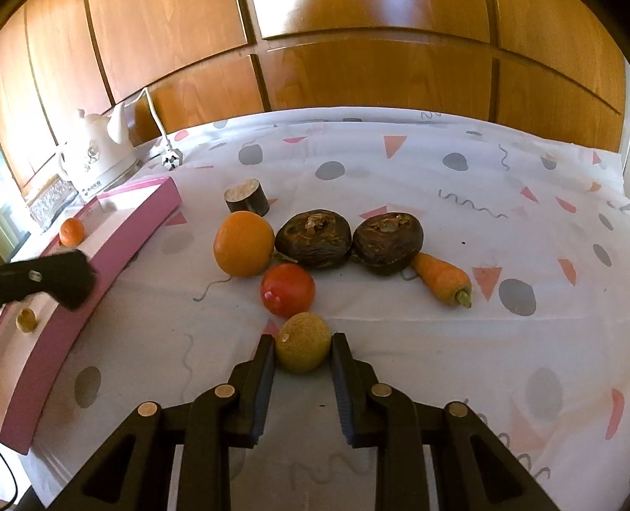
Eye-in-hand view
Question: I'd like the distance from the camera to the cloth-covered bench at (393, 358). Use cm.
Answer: It's about 11.1 cm away.

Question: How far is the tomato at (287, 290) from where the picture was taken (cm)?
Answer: 12.4 cm, roughly.

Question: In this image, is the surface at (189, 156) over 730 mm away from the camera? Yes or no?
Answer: no

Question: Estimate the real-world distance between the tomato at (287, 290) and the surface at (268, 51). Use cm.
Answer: Around 40.6 cm.

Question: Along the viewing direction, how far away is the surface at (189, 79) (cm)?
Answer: Roughly 35.7 cm from the viewpoint.

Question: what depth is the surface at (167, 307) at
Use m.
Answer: About 0.145 m from the camera.

